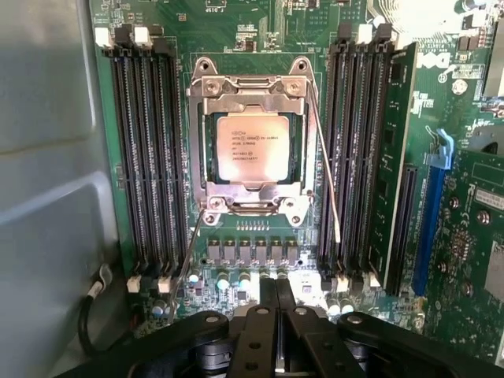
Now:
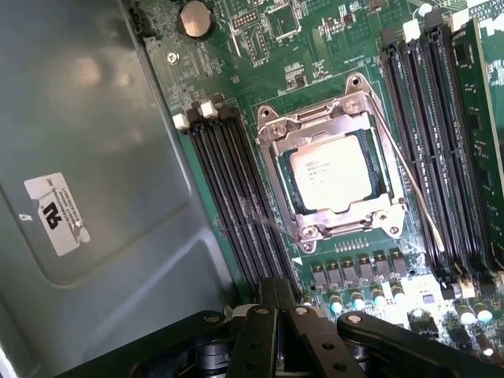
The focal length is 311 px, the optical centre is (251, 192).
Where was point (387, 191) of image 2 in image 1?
[300, 181]
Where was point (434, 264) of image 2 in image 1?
[320, 258]
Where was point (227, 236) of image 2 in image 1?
[125, 188]
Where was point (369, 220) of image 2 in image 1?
[276, 204]
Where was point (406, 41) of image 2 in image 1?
[357, 42]
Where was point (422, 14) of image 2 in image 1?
[376, 24]
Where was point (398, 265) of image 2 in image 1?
[290, 253]
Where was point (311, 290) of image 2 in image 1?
[201, 264]
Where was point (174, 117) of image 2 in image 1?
[97, 30]
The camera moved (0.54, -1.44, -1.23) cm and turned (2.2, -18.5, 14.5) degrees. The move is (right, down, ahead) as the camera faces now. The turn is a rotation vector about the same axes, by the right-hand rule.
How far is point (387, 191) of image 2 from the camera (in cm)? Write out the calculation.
Same point in image 1: (300, 181)
Lens distortion: small
Corrected for the turn = (300, 181) rotated by (-2.2, 18.5, -14.5) degrees = (408, 165)
Disparity in y = 165 - 191 = -26 px
Pixels from centre = 165 - 192 = -27 px
Depth = (focal length * move down - pixels from centre * move ahead) / disparity = (311 * (-1.44) - (-27) * (-1.23)) / (-26) = (-447.84 - 33.21) / (-26) = -481.05 / (-26) = 18.5 cm
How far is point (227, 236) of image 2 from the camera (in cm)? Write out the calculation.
Same point in image 1: (125, 188)
Lens distortion: small
Corrected for the turn = (125, 188) rotated by (-2.2, 18.5, -14.5) degrees = (235, 217)
Disparity in y = 217 - 236 = -19 px
Pixels from centre = 217 - 192 = 25 px
Depth = (focal length * move down - pixels from centre * move ahead) / disparity = (311 * (-1.44) - 25 * (-1.23)) / (-19) = (-447.84 - (-30.75)) / (-19) = -417.09 / (-19) = 22.0 cm
